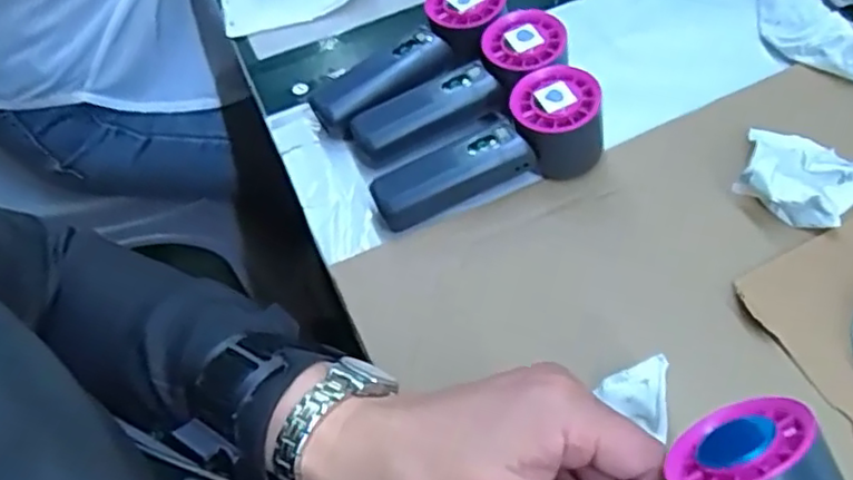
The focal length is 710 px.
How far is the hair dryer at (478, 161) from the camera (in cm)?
44.9
